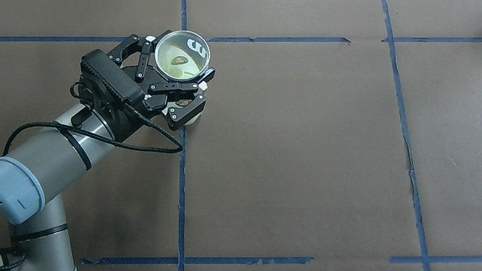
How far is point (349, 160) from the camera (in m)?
0.819
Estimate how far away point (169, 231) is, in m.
0.769
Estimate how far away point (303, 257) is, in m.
0.759
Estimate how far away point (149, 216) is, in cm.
78.0
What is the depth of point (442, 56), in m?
0.890
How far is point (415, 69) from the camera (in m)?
0.879
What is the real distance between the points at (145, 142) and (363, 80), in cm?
41.7
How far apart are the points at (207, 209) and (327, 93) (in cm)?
30.5
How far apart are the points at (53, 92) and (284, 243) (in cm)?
48.3
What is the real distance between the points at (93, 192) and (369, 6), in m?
0.637
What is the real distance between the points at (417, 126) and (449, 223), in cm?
17.0
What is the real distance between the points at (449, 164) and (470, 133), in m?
0.071
